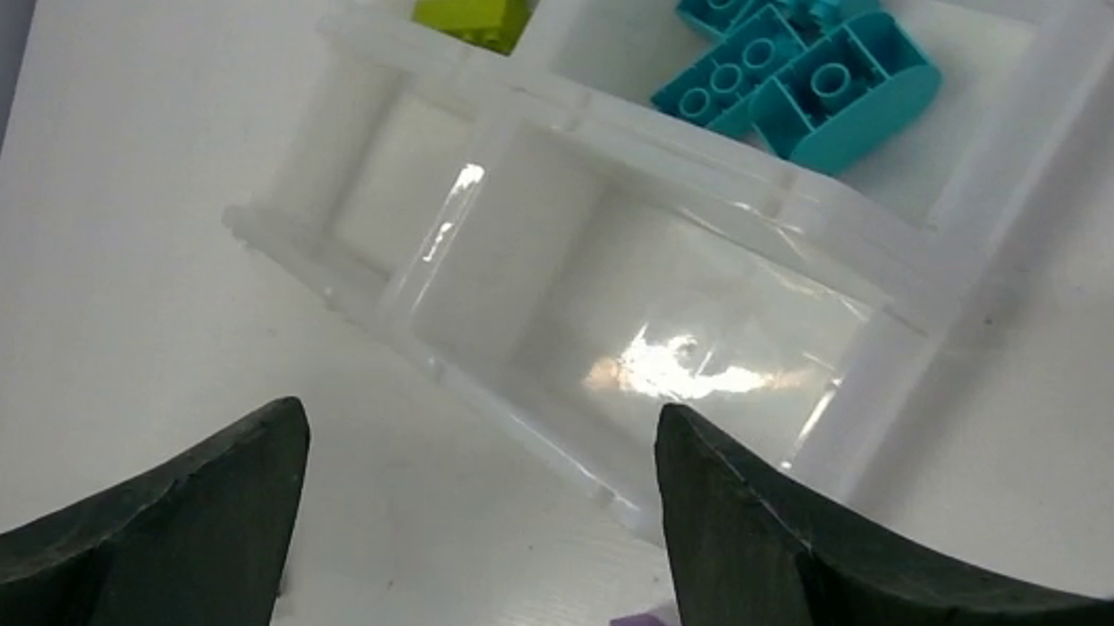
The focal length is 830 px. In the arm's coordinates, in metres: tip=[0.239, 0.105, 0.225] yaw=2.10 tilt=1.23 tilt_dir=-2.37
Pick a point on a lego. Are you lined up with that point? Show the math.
Lego: pixel (862, 83)
Where the gripper would land if lowered vertically: (814, 487)
Gap right in the image ≈ 0.041 m
Gap up in the image ≈ 0.144 m
Image right, in the arm's axes = (cos(yaw), sin(yaw)) = (cos(2.10), sin(2.10)) = (-0.505, 0.863)
Image up, in the arm's axes = (-sin(yaw), cos(yaw)) = (-0.863, -0.505)
Move = gap right × image right + gap up × image up = 0.041 × (-0.505, 0.863) + 0.144 × (-0.863, -0.505) = (-0.145, -0.037) m
Goal = tip + move = (0.239, 0.105) + (-0.145, -0.037) = (0.094, 0.068) m
Distance to move = √((-0.145)² + (-0.037)²) = 0.150 m
Lined up (within 0.02 m)? 0.150 ≥ 0.02, so no
